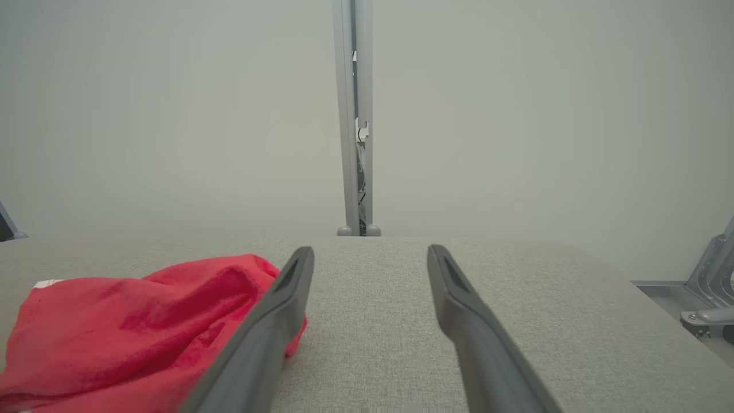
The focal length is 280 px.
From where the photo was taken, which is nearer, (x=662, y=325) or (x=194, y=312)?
(x=194, y=312)

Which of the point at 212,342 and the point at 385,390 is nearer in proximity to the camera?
the point at 212,342

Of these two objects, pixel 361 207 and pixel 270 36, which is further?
pixel 361 207

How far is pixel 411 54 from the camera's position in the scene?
1.932 feet

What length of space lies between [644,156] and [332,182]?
0.753 meters

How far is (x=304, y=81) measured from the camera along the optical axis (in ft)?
2.013

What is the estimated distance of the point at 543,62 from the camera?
579 millimetres

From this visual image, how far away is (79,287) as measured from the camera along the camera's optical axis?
23.9cm

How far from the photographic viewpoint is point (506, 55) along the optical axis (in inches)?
22.79

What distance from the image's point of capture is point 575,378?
0.222 m

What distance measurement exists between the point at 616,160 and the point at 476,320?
83.4 cm

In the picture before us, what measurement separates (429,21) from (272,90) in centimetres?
36.2

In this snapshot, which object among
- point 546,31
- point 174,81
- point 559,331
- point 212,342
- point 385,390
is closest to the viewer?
point 212,342

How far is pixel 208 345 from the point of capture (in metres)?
0.179

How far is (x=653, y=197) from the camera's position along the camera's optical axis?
686 millimetres

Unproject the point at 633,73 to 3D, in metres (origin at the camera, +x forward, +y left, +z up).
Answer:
(0.574, -0.571, 0.333)

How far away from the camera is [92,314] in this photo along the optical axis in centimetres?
20.0

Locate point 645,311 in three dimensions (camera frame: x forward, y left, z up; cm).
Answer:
(29.8, -30.7, -9.1)

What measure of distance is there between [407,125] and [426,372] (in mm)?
557

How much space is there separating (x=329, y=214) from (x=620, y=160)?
0.722m

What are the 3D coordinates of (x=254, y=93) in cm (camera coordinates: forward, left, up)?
(62.5, 25.1, 30.4)

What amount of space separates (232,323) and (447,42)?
650 mm

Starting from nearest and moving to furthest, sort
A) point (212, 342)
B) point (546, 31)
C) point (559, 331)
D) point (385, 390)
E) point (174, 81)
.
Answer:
point (212, 342), point (385, 390), point (559, 331), point (546, 31), point (174, 81)
